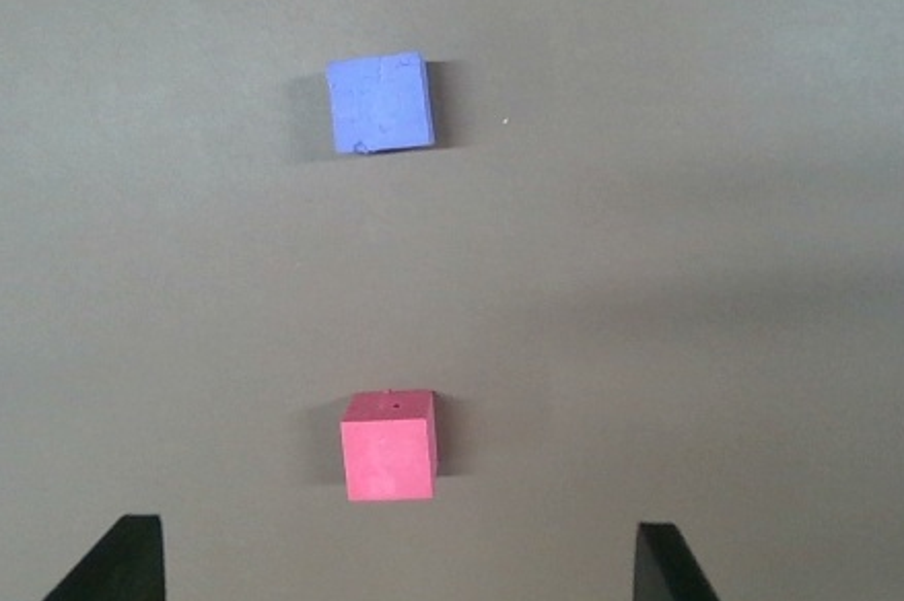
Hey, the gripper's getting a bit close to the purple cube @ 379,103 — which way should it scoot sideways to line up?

Left.

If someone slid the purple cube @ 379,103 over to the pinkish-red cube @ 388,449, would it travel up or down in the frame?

Down.

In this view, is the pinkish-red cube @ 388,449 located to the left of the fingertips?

Yep.

